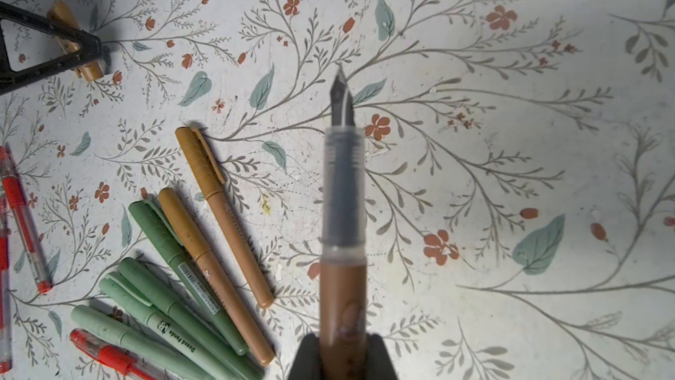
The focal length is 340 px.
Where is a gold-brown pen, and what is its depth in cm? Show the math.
Position in the image: (197, 151)
Edges: (185, 126), (269, 305)
Apparent size = √((269 - 185)² + (305 - 126)²) = 198 px
Actual size ≈ 13.4 cm
Depth = focal length × actual size / apparent size = 340 × 13.4 / 198 = 23.0 cm
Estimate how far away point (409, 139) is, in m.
0.20
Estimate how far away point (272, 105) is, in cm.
23.8
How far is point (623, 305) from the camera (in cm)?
16.0
